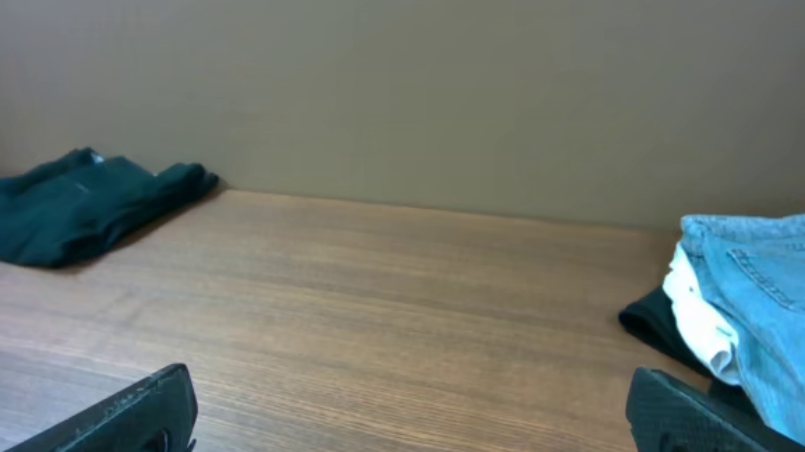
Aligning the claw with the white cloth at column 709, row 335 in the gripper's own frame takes 23.0cm to the right and 16.1cm down.
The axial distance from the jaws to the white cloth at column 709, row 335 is 22.1cm.
